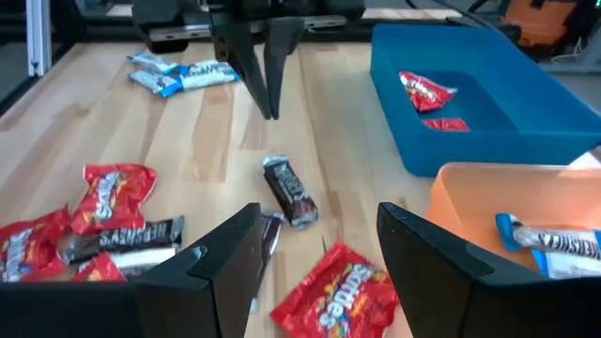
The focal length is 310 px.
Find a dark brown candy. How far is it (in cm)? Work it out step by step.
Pixel: (299, 207)
Edges: (276, 197), (301, 183)
Size in pixels = √((301 − 276)² + (197 − 183)²) = 29 px
Real size ≈ 2.6 cm
Depth = focal length × real size ÷ size in pixels = 310 × 2.6 ÷ 29 = 27.8 cm
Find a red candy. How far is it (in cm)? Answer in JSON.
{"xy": [341, 304], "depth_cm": 21.2}
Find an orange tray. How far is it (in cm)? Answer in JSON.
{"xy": [549, 195], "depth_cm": 26.1}
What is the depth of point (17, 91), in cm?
40.4
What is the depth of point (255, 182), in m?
0.306
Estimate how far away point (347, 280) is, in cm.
22.6
